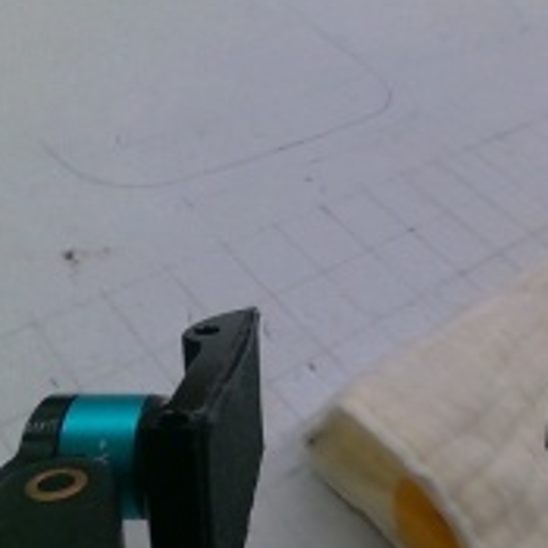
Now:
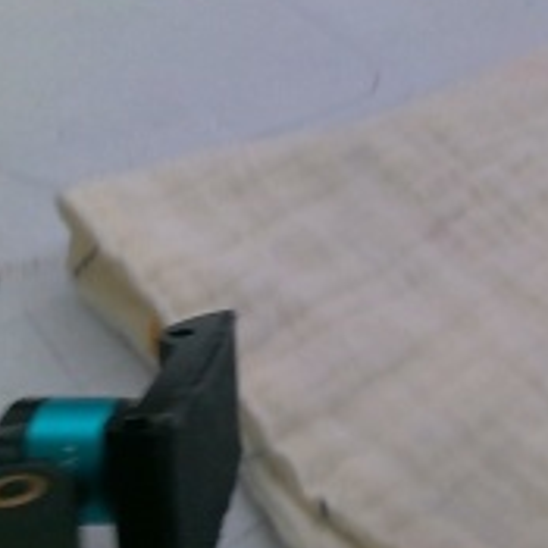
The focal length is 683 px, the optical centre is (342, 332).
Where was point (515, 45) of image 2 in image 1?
[509, 68]
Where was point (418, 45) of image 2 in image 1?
[423, 66]
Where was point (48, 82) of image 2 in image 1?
[103, 94]
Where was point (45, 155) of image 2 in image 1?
[106, 158]
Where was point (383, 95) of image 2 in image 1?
[393, 112]
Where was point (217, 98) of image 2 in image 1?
[249, 111]
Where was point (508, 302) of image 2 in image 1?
[500, 295]
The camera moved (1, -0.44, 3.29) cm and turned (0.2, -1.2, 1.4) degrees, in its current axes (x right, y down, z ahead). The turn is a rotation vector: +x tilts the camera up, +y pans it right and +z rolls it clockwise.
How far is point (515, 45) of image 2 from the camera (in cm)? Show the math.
Same point in image 1: (509, 68)
Lens distortion: small
Without the rotation = (509, 68) rotated by (-0.2, 1.2, -1.4) degrees = (517, 65)
Shift in y = 65 - 45 = 20 px
Pixels from centre = 65 - 332 = -267 px
Depth = (focal length * move down - pixels from centre * move ahead) / shift = (683 * (-0.44) - (-267) * 3.29) / 20 = (-300.52 - (-878.43)) / 20 = 577.91 / 20 = 28.9 cm
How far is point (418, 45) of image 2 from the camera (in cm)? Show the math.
Same point in image 1: (423, 66)
Lens distortion: small
Without the rotation = (423, 66) rotated by (-0.2, 1.2, -1.4) degrees = (431, 66)
Shift in y = 66 - 45 = 21 px
Pixels from centre = 66 - 332 = -266 px
Depth = (focal length * move down - pixels from centre * move ahead) / shift = (683 * (-0.44) - (-266) * 3.29) / 21 = (-300.52 - (-875.14)) / 21 = 574.62 / 21 = 27.4 cm
